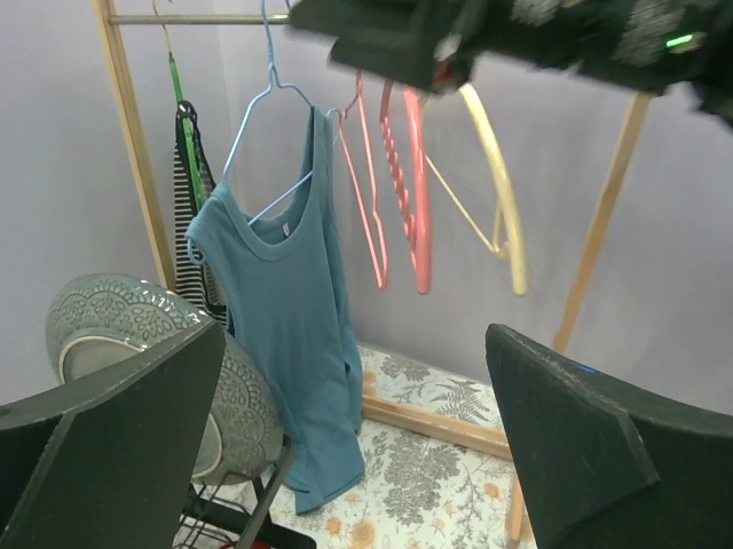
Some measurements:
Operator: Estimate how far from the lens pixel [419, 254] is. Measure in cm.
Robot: About 34.7 cm.
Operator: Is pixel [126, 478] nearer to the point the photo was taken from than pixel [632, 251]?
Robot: Yes.
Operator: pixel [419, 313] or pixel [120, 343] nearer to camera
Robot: Pixel [120, 343].
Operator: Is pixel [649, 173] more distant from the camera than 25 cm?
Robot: Yes.
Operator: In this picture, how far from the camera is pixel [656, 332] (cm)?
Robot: About 65.1 cm.
